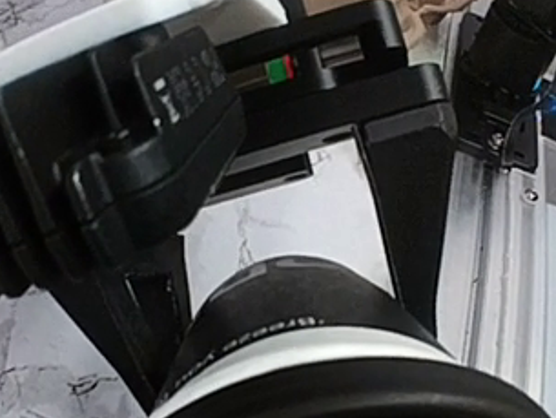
[request] Who's closer to the camera, point [31, 26] or point [123, 141]? Answer in a sentence.
[reply] Looking at point [31, 26] and point [123, 141], the camera sits closer to point [123, 141].
[request] What's the front-to-back distance from point [336, 313] to point [518, 35], relative to the camera? Answer in a sentence.
[reply] From the camera, point [518, 35] is more distant than point [336, 313] by 0.300 m.
[request] distance camera point [522, 88]
Answer in a sentence.
[reply] By my estimate, point [522, 88] is 0.439 m from the camera.
[request] Tell me whether point [440, 143] is closer to the camera than point [549, 254].
[reply] Yes.
[request] How far off is point [522, 88] from point [518, 35]? Answer in a sentence.
[reply] Between point [518, 35] and point [522, 88], the distance is 0.045 m.
[request] what is distance between point [440, 143] and point [123, 141]
Answer in a sentence.
[reply] The 3D distance between point [440, 143] and point [123, 141] comes to 0.079 m.
[request] Let me check the distance from point [336, 313] to point [549, 254]. Answer in a sentence.
[reply] The estimated distance from point [549, 254] to point [336, 313] is 0.300 m.
